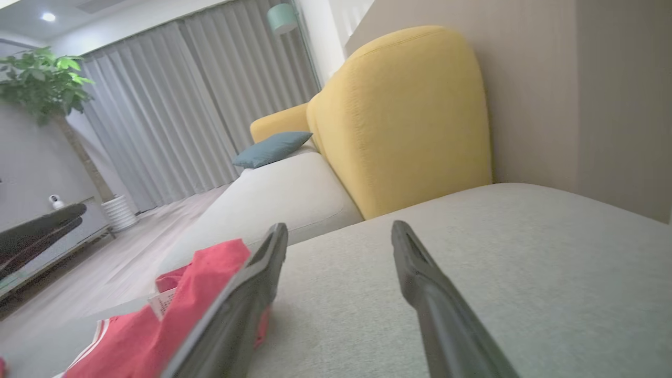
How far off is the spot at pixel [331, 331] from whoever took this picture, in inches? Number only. 9.8
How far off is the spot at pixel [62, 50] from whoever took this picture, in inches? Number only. 117.2
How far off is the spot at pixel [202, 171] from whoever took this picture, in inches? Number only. 145.6
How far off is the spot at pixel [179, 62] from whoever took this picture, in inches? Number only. 127.7
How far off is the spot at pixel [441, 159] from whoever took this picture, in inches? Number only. 22.1
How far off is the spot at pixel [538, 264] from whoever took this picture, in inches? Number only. 10.0
